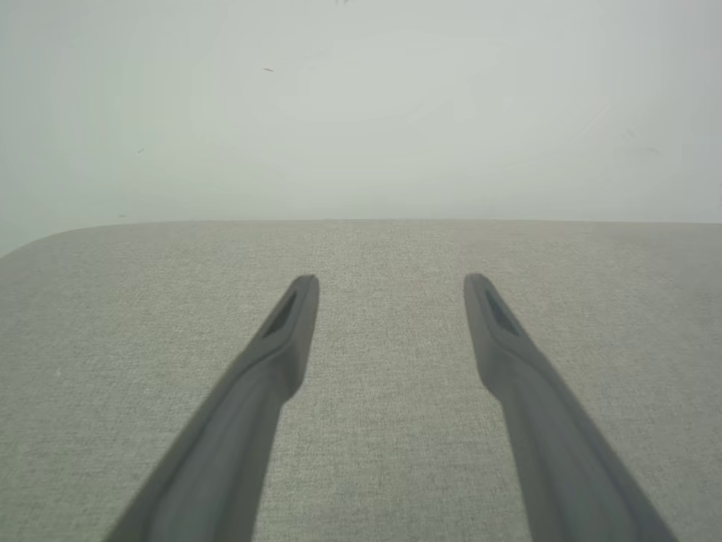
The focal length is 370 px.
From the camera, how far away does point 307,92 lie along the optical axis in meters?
0.56

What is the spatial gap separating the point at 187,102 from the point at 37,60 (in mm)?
210

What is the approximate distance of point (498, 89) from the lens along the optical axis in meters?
0.55

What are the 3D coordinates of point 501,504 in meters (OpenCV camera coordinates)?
(0.072, 0.122, 0.186)

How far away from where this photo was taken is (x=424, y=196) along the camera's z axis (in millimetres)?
640

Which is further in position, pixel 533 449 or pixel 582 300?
pixel 582 300

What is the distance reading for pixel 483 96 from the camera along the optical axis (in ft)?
1.81

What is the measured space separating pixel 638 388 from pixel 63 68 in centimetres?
78.4

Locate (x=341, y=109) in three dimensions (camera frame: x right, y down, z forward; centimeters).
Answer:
(-3.1, -25.0, 56.6)

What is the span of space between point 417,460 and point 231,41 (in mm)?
573

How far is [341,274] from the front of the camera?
0.36 m

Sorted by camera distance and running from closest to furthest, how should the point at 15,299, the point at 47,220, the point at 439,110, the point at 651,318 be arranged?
the point at 651,318 < the point at 15,299 < the point at 439,110 < the point at 47,220

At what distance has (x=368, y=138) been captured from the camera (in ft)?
1.93

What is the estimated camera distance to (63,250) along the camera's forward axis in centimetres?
43.0

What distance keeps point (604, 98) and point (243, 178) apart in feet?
2.00

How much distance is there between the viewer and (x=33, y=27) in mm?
518

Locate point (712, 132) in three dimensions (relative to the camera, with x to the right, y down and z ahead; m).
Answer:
(0.629, -0.248, 0.568)

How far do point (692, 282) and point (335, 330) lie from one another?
1.170ft

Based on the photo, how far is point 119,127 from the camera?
0.59 metres

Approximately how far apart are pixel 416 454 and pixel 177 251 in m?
0.33

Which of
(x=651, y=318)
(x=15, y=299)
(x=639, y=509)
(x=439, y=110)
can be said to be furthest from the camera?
(x=439, y=110)

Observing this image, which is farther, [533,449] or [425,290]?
[425,290]

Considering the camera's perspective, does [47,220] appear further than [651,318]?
Yes
